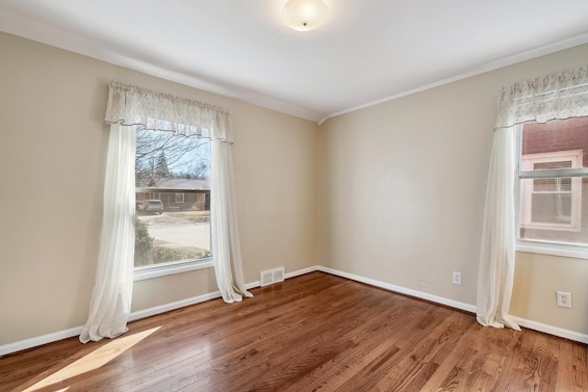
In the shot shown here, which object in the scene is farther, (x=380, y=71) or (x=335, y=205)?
(x=335, y=205)

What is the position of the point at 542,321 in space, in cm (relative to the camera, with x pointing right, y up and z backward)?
(223, -113, -240)

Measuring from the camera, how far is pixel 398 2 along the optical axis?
5.87 ft

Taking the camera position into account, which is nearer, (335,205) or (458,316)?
(458,316)

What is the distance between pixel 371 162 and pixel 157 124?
2.67 m

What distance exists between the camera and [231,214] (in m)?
3.19

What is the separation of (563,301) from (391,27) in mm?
2715

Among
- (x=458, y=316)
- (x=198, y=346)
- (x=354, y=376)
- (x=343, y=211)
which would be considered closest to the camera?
(x=354, y=376)

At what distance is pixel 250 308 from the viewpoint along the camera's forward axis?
9.62ft

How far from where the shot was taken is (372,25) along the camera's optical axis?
203cm

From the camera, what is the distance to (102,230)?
7.73 feet

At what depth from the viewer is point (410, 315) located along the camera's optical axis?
276 cm

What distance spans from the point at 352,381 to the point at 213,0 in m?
2.73

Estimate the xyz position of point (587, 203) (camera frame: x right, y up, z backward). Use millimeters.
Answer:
(2481, -60, -2262)

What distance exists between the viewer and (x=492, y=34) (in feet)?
7.06

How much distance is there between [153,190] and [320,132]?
270cm

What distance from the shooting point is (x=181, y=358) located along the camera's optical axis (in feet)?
6.66

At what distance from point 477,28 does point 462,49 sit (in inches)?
12.3

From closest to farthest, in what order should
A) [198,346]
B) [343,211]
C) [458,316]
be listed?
[198,346] < [458,316] < [343,211]

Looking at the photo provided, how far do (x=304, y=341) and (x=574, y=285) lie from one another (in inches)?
91.9

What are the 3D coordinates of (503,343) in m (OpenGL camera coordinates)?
(1.75, -1.23, -2.24)

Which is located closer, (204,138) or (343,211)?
(204,138)

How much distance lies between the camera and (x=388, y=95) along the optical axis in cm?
343
